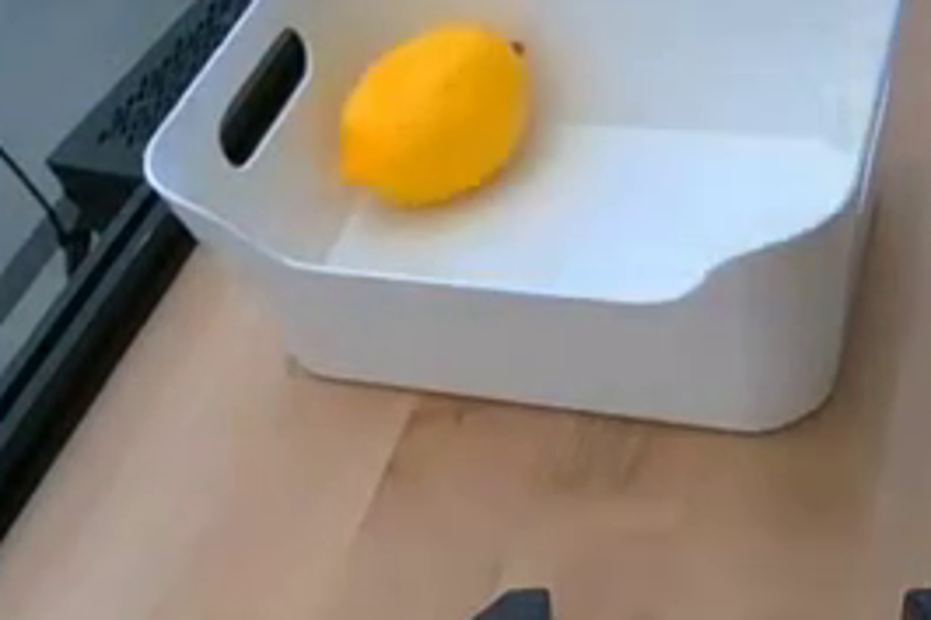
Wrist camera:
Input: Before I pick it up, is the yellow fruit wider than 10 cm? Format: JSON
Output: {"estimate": false}
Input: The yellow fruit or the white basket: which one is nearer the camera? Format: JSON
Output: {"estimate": "white basket"}
